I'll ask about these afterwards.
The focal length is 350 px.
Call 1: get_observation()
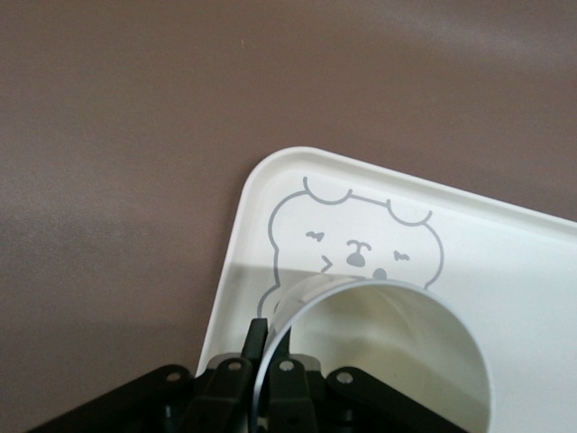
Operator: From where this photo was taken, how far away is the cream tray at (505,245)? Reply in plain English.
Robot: The cream tray at (505,245) sits 20.9 centimetres from the camera.
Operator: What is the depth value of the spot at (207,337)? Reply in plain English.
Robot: Looking through the camera, the spot at (207,337) is about 17.7 centimetres away.
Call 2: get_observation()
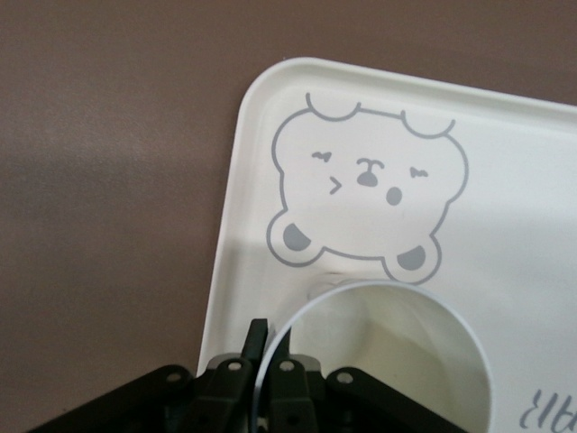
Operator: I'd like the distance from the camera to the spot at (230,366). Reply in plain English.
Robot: The image puts the spot at (230,366) at a depth of 12.0 centimetres.
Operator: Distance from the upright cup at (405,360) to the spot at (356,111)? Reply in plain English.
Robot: Measured point to point, the spot at (356,111) and the upright cup at (405,360) are 12.8 centimetres apart.
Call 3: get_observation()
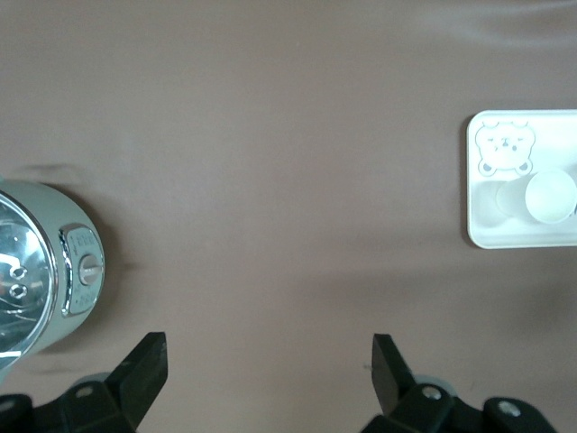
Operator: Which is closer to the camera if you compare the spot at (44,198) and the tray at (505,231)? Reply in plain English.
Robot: When the spot at (44,198) and the tray at (505,231) are compared by distance to the camera, the closer is the spot at (44,198).
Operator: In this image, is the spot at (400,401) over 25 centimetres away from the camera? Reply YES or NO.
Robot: NO
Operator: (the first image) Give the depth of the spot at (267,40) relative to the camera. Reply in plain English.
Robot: As far as I can tell, the spot at (267,40) is 20.1 centimetres from the camera.
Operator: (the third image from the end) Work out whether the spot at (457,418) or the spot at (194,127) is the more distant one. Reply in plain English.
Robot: Between the spot at (457,418) and the spot at (194,127), the greater distance from the camera belongs to the spot at (194,127).
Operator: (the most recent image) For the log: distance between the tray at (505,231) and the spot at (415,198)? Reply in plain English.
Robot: The real-world distance between the tray at (505,231) and the spot at (415,198) is approximately 15.9 centimetres.
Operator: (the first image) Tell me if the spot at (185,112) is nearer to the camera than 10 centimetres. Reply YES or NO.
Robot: NO
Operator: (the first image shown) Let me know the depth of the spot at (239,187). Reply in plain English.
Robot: The depth at the spot at (239,187) is 19.2 centimetres.
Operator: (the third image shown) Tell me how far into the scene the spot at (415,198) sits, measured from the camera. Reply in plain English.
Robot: The spot at (415,198) appears at a camera distance of 56.5 centimetres.
